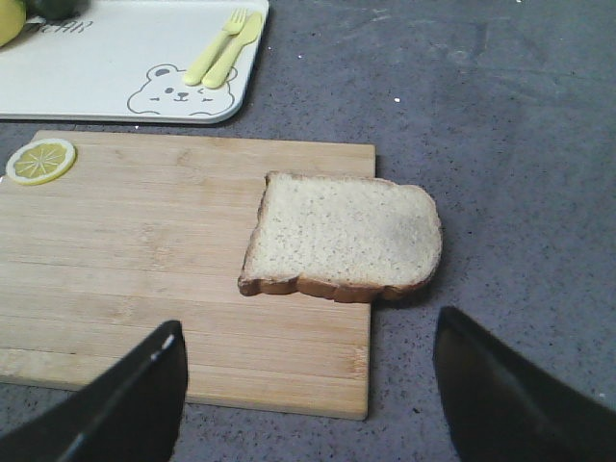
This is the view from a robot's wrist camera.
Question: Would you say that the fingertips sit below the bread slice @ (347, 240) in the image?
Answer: Yes

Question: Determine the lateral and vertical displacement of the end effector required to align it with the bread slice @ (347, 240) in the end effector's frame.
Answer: Right 2.6 cm and down 6.2 cm

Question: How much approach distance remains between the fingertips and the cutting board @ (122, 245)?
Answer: 23.9 cm

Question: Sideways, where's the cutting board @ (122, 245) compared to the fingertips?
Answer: Left 14.6 cm

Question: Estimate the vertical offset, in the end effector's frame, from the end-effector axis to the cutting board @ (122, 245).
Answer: Down 7.7 cm

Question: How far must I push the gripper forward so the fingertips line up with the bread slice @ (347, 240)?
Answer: 21.6 cm

